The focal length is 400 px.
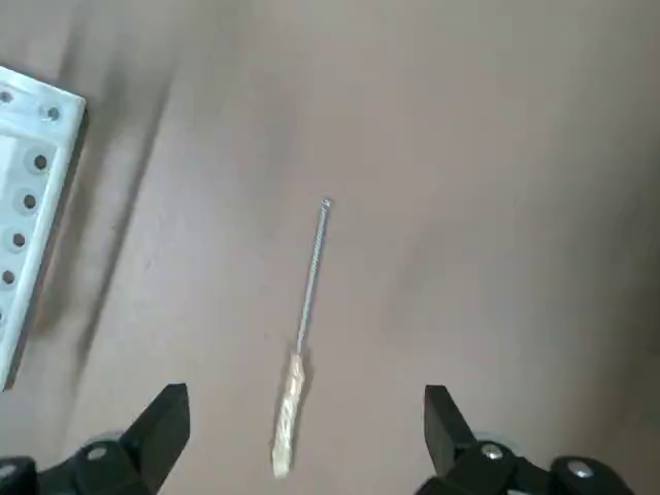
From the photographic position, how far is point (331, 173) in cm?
25.6

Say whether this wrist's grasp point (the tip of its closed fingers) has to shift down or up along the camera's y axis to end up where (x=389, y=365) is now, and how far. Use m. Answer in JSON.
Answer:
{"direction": "down", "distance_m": 0.024}

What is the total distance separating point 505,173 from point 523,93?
0.05 metres

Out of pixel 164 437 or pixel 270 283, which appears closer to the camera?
pixel 164 437

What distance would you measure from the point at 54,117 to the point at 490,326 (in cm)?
30.7

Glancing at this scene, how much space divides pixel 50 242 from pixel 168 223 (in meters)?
0.08

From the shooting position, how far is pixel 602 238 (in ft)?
0.84

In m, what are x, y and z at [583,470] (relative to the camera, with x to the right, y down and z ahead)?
(0.056, 0.049, 0.088)

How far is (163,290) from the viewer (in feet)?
0.88

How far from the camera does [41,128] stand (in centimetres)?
24.4

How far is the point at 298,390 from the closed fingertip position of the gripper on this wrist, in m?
0.12

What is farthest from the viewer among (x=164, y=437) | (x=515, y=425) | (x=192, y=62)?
(x=515, y=425)

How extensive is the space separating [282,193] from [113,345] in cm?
15.7

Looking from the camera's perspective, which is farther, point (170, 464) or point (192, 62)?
point (192, 62)

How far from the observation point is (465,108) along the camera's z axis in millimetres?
249

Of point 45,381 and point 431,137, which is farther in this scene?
point 45,381

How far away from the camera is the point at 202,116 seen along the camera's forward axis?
0.834 ft

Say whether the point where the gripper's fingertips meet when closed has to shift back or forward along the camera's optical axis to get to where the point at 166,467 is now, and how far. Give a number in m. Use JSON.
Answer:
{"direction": "back", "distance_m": 0.034}

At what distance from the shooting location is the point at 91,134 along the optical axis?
0.844 ft

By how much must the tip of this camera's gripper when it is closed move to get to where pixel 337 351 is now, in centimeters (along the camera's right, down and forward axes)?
(1.3, 1.4, 11.3)

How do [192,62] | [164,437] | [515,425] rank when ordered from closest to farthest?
[164,437], [192,62], [515,425]

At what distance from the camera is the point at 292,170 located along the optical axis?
10.10 inches

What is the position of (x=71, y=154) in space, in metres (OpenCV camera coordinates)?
(-0.166, -0.061, 0.253)

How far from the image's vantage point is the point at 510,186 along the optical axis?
0.25m

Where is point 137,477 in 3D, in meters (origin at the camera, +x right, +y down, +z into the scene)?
(-0.039, 0.047, 0.081)

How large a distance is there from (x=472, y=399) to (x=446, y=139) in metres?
0.17

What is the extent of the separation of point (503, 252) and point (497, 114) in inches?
3.42
